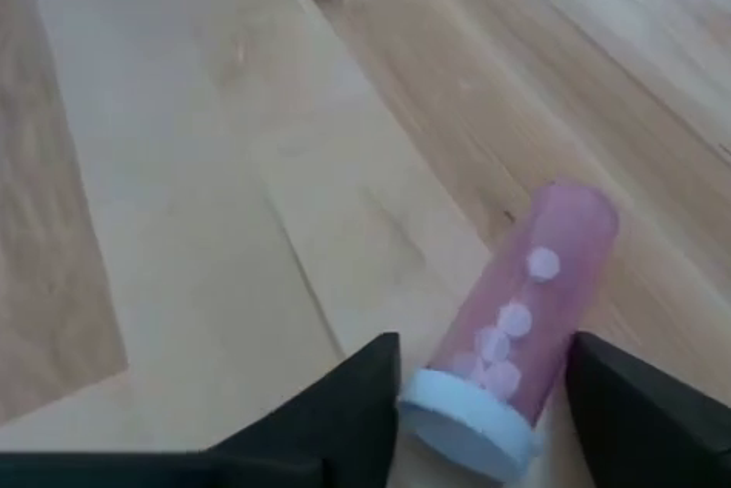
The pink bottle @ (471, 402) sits 1.0 inches from the gripper's fingertips.
